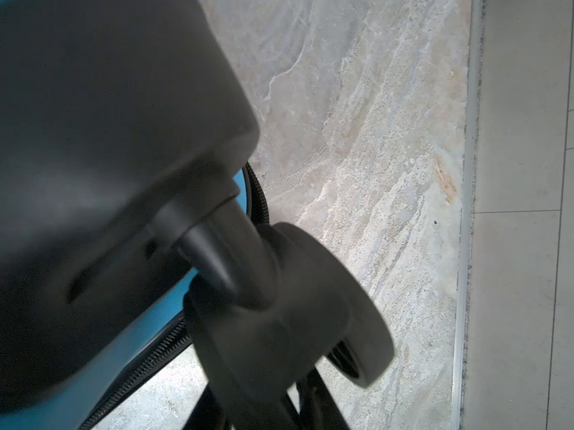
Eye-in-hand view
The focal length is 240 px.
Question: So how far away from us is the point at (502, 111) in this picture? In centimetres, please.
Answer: 34.6 centimetres

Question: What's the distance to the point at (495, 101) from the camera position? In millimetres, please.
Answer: 349 millimetres

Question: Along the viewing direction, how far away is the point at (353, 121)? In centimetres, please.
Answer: 28.2 centimetres

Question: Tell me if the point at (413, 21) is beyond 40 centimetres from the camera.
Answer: no

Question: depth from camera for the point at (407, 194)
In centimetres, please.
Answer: 30.0 centimetres

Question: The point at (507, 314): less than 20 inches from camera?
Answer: yes

